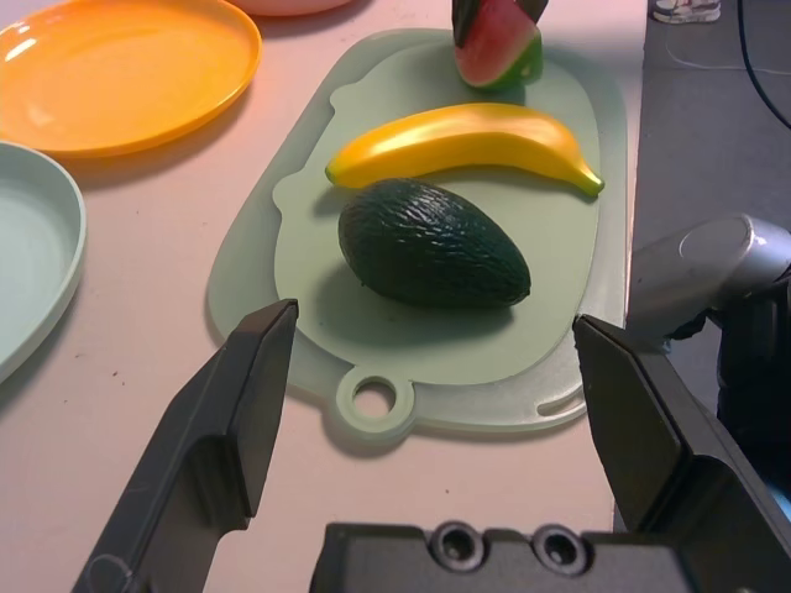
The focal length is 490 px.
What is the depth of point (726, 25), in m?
1.657
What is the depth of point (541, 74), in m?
0.356
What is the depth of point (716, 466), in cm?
7.5
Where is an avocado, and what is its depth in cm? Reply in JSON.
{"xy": [433, 243], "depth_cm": 20.7}
